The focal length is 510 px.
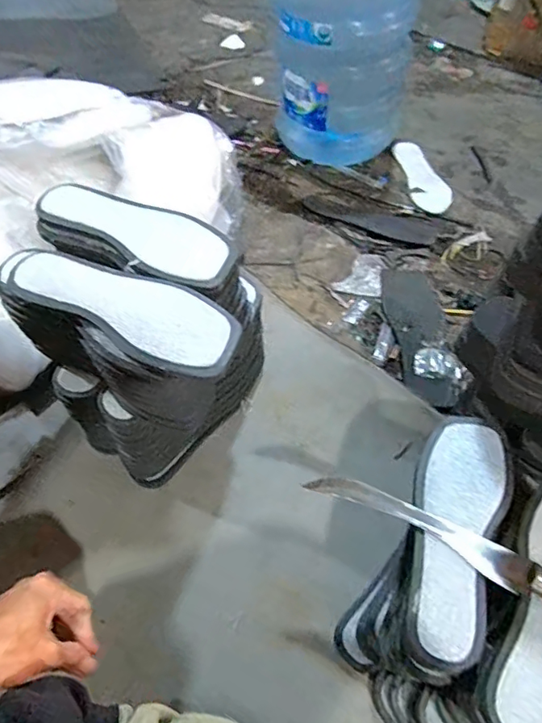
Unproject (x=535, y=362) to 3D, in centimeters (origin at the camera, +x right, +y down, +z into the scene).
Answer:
(26.4, 0.1, 51.2)

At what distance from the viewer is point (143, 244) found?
642 mm

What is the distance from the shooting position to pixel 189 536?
2.122 feet

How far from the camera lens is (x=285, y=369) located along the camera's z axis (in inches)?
30.16

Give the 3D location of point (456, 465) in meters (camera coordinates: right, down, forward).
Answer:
(0.189, 0.106, 0.524)

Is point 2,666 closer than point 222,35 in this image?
Yes

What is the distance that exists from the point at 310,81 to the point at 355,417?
0.65 meters

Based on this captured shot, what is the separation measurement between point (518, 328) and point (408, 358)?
0.892ft

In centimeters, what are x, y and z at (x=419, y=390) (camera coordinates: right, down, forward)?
(22.2, 4.4, 76.9)

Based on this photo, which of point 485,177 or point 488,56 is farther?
point 488,56

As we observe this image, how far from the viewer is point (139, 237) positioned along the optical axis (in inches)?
25.11

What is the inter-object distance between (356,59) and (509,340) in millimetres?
652

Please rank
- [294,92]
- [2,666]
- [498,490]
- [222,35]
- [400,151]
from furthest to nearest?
1. [222,35]
2. [400,151]
3. [294,92]
4. [498,490]
5. [2,666]

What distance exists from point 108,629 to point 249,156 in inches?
35.50

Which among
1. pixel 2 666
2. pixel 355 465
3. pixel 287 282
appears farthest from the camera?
pixel 287 282

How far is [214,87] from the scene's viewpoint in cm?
130.7

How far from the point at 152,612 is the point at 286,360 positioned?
37.7 centimetres

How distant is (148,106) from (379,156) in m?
0.49

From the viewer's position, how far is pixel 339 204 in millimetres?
1027

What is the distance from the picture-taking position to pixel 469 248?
95.3 cm

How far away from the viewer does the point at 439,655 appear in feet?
1.42

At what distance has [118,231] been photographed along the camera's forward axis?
2.043 ft

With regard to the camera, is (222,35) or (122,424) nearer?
(122,424)
